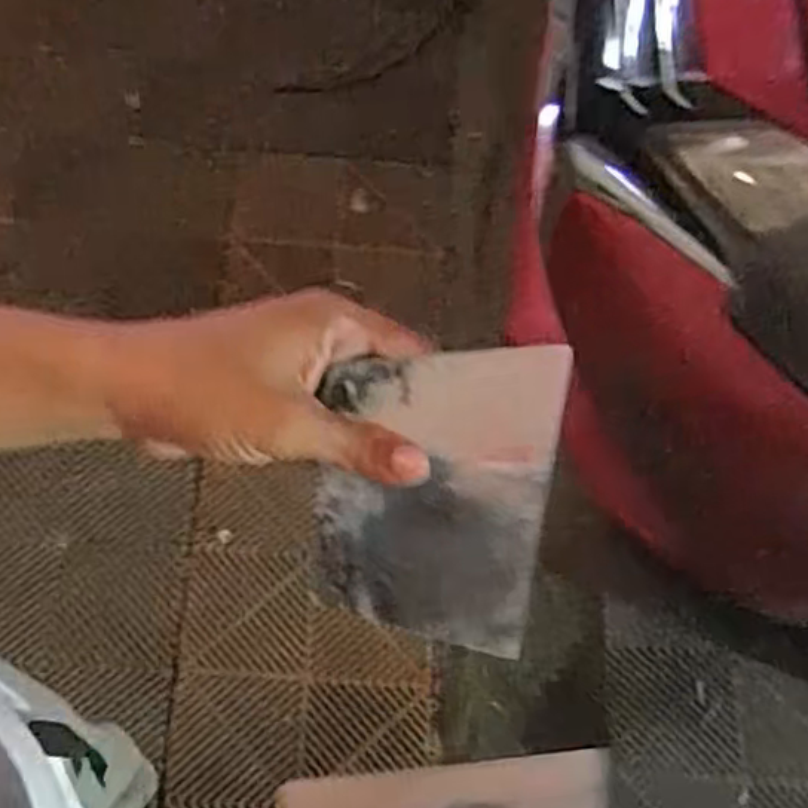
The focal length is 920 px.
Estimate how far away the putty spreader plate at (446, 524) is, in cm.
40.7
